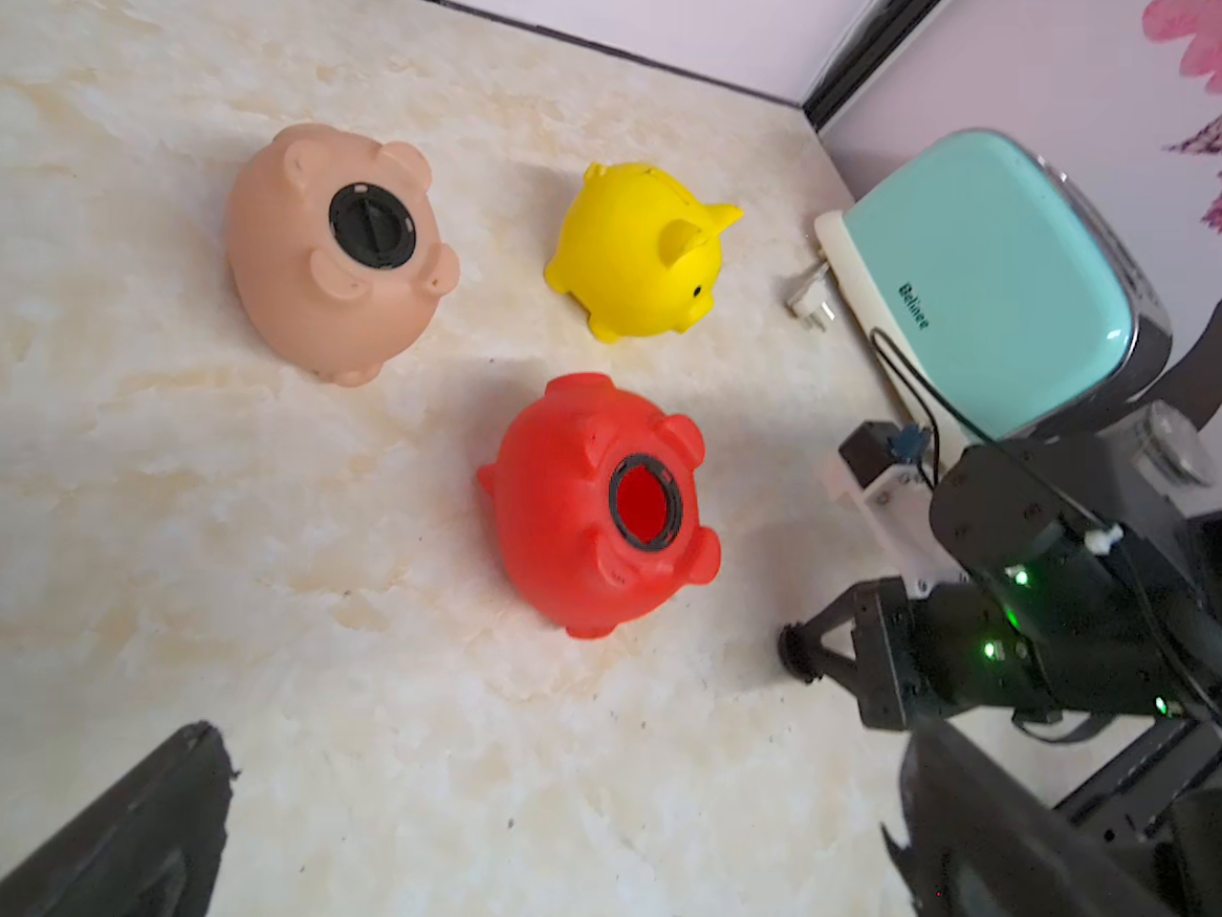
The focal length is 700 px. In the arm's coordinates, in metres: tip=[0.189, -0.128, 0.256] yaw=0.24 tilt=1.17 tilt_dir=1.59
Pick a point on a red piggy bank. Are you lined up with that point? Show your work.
Red piggy bank: at (587, 482)
Going straight down, the gripper lands at: (264, 875)
Offset right in the image ≈ 0.093 m
Offset up in the image ≈ 0.135 m
Image right, in the arm's axes = (cos(yaw), sin(yaw)) = (cos(0.24), sin(0.24)) = (0.971, 0.238)
Image up, in the arm's axes = (-sin(yaw), cos(yaw)) = (-0.238, 0.971)
Move = offset right × image right + offset up × image up = 0.093 × (0.971, 0.238) + 0.135 × (-0.238, 0.971) = (0.058, 0.153) m
Goal = tip + move = (0.189, -0.128) + (0.058, 0.153) = (0.247, 0.025) m
Length of the move = √(0.058² + 0.153²) = 0.164 m
Lined up (within 0.02 m)? 0.164 ≥ 0.02, so no
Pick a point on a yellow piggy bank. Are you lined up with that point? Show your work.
Yellow piggy bank: at (636, 264)
Going straight down, the gripper lands at: (264, 875)
Offset right in the image ≈ 0.147 m
Offset up in the image ≈ 0.306 m
Image right, in the arm's axes = (cos(yaw), sin(yaw)) = (cos(0.24), sin(0.24)) = (0.971, 0.238)
Image up, in the arm's axes = (-sin(yaw), cos(yaw)) = (-0.238, 0.971)
Move = offset right × image right + offset up × image up = 0.147 × (0.971, 0.238) + 0.306 × (-0.238, 0.971) = (0.070, 0.332) m
Goal = tip + move = (0.189, -0.128) + (0.070, 0.332) = (0.259, 0.204) m
Length of the move = √(0.070² + 0.332²) = 0.339 m
Lined up (within 0.02 m)? 0.339 ≥ 0.02, so no
